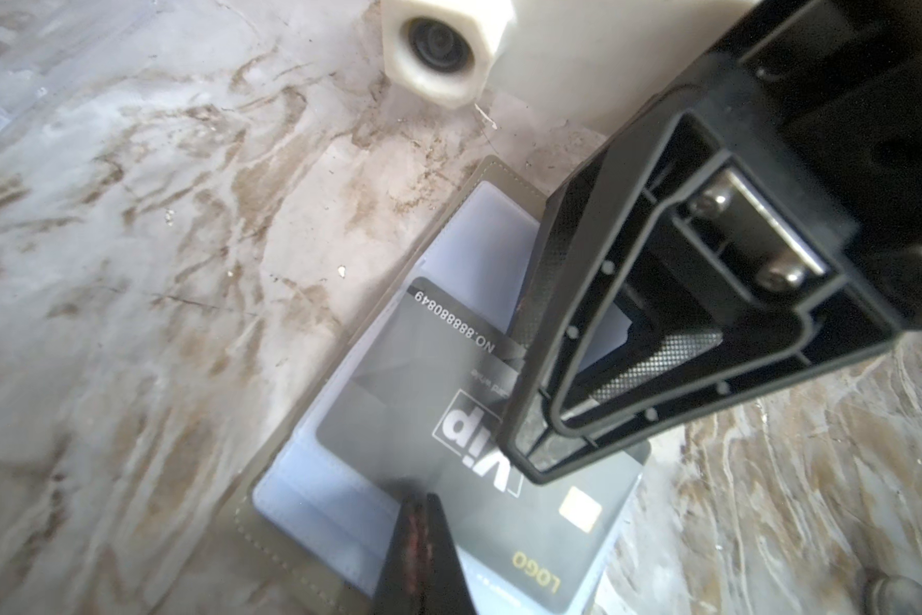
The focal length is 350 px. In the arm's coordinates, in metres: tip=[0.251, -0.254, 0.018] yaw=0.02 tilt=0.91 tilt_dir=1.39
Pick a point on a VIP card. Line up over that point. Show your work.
VIP card: at (414, 402)
Going straight down, the gripper lands at: (412, 511)
Gap right in the picture ~ -0.003 m
Gap up in the picture ~ 0.027 m
Picture right, in the arm's axes = (cos(yaw), sin(yaw)) = (cos(0.02), sin(0.02)) = (1.000, 0.020)
Picture up, in the arm's axes = (-sin(yaw), cos(yaw)) = (-0.020, 1.000)
Move = gap right * picture right + gap up * picture up = -0.003 * (1.000, 0.020) + 0.027 * (-0.020, 1.000) = (-0.004, 0.027) m
New position = tip + move = (0.251, -0.254) + (-0.004, 0.027) = (0.247, -0.227) m
Length of the move = sqrt((-0.004)**2 + 0.027**2) = 0.027 m
Already lined up (within 0.02 m)? 0.027 >= 0.02, so no
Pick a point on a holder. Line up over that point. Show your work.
Holder: at (305, 509)
Going straight down, the gripper lands at: (412, 511)
Gap right in the picture ~ -0.031 m
Gap up in the picture ~ 0.002 m
Picture right, in the arm's axes = (cos(yaw), sin(yaw)) = (cos(0.02), sin(0.02)) = (1.000, 0.020)
Picture up, in the arm's axes = (-sin(yaw), cos(yaw)) = (-0.020, 1.000)
Move = gap right * picture right + gap up * picture up = -0.031 * (1.000, 0.020) + 0.002 * (-0.020, 1.000) = (-0.031, 0.001) m
New position = tip + move = (0.251, -0.254) + (-0.031, 0.001) = (0.220, -0.253) m
Length of the move = sqrt((-0.031)**2 + 0.001**2) = 0.031 m
Already lined up (within 0.02 m)? 0.031 >= 0.02, so no
